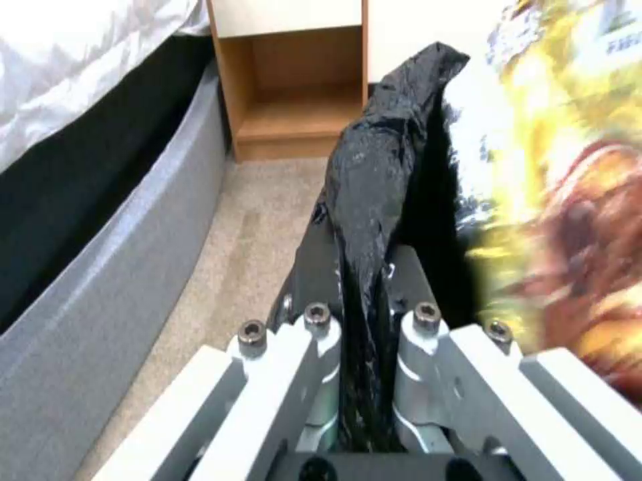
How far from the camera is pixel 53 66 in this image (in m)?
0.406

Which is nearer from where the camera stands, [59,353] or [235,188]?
[59,353]

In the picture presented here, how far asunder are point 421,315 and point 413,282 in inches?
0.63

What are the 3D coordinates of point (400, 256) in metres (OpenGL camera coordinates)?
(0.027, -0.004, -0.111)

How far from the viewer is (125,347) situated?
0.527 meters

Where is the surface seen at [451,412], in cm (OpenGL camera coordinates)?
(3.2, -3.2, -8.1)

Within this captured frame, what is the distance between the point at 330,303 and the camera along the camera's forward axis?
0.093m

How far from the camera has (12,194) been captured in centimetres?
38.0

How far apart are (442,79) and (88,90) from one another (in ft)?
1.709

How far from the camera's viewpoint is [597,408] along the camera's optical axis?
65 millimetres

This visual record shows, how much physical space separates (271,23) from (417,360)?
2.781 feet

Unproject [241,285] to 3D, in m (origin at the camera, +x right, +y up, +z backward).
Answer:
(-0.166, -0.072, -0.688)

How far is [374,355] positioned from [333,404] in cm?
1.7

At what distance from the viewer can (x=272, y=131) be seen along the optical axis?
961 mm

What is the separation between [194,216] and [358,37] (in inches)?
28.33

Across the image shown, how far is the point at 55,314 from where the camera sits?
411mm

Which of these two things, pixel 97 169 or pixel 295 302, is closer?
pixel 295 302

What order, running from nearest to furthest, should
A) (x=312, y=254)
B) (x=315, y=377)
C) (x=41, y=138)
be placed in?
(x=315, y=377)
(x=312, y=254)
(x=41, y=138)

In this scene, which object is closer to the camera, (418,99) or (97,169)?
(418,99)

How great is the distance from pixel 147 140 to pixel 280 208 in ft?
1.077

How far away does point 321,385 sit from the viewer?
8.8 centimetres

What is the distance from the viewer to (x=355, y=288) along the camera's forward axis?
0.103 meters

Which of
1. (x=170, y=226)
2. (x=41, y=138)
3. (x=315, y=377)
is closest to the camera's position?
(x=315, y=377)
